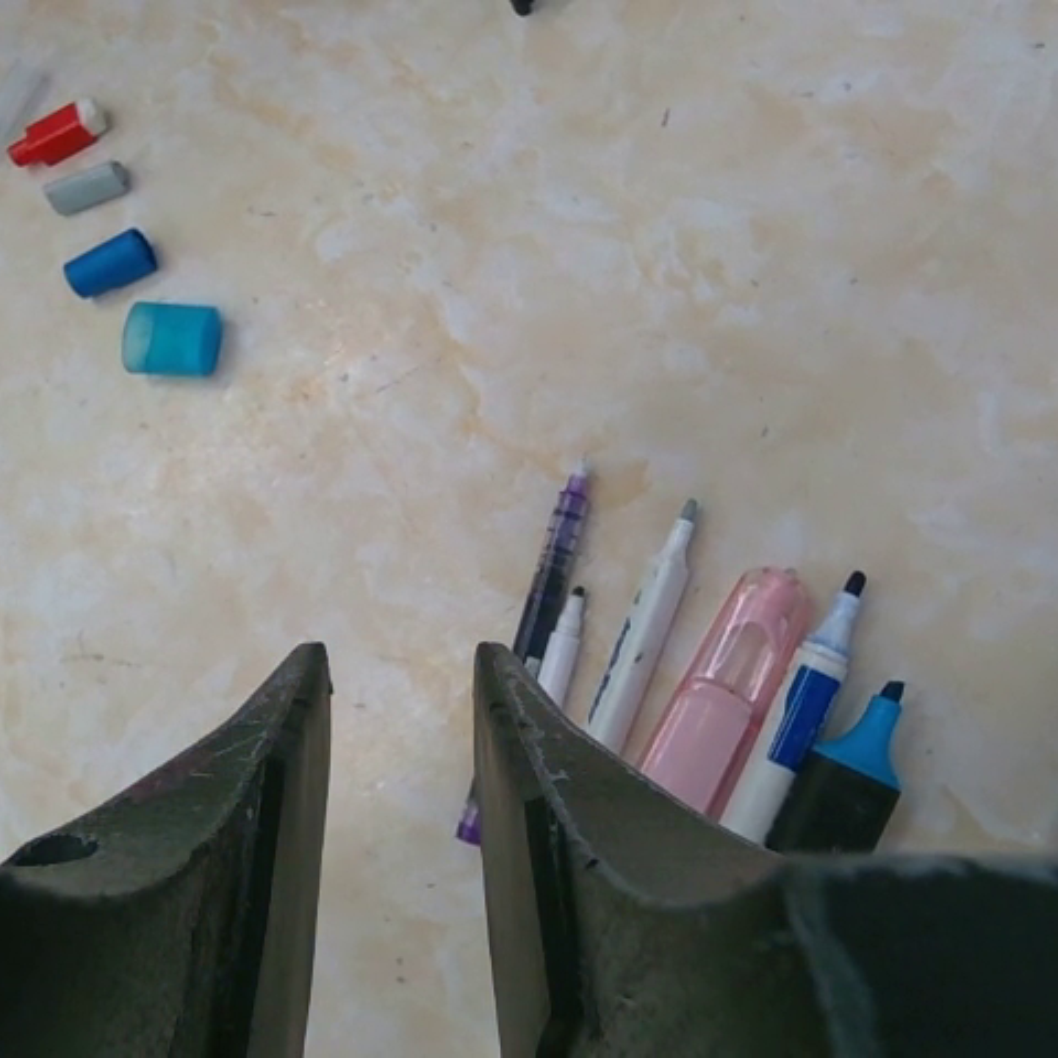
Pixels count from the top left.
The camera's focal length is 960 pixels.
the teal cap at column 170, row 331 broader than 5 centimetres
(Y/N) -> N
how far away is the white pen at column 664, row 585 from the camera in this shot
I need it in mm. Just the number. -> 280
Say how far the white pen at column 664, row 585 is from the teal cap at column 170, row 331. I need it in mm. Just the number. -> 190
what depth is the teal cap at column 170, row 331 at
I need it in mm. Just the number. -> 335
